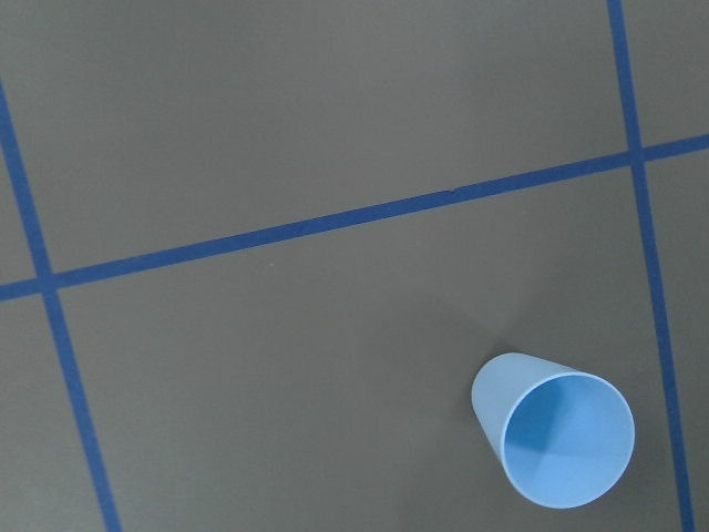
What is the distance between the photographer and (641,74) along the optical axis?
13.94 inches

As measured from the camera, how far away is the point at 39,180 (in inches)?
12.59

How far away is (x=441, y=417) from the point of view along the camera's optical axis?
0.36 m

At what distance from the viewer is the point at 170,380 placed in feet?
1.11

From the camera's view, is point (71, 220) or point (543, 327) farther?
point (543, 327)

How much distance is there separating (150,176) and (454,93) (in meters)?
0.20

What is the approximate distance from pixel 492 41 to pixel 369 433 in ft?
0.91

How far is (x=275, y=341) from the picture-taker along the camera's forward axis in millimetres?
345

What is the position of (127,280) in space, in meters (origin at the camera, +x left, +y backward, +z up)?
(0.146, -0.331, -0.008)

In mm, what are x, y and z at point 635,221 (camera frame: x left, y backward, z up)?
(-198, -362, 33)

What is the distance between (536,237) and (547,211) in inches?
0.78

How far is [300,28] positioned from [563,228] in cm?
22.1

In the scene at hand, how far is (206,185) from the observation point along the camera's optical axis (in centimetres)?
33.0

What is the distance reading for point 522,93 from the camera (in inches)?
13.65

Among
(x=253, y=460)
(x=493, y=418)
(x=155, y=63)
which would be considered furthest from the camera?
(x=253, y=460)

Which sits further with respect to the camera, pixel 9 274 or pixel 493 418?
pixel 9 274

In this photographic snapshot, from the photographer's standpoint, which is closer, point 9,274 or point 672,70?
point 9,274

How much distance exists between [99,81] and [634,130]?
35.5cm

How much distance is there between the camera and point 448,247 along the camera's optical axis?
351 millimetres

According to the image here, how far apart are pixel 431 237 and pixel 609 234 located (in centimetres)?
12.8

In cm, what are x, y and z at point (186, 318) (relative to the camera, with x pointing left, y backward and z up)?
(11.0, -33.7, -3.3)

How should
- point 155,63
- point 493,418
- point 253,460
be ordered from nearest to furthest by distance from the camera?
1. point 493,418
2. point 155,63
3. point 253,460

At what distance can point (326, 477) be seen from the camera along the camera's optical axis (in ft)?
1.17
